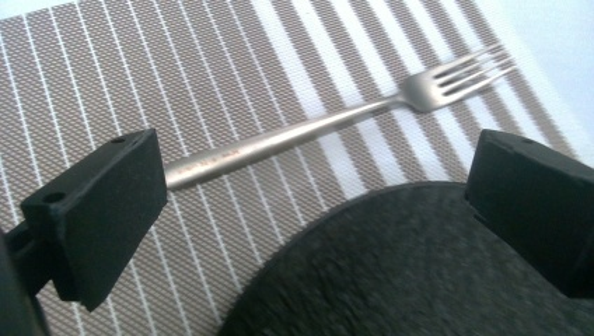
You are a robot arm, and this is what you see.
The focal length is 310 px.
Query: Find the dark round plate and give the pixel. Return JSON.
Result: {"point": [406, 266]}
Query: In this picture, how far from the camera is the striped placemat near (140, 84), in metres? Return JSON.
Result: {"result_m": 0.153}
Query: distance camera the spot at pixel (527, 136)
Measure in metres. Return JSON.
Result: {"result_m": 0.173}
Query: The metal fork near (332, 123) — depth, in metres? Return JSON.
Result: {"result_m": 0.160}
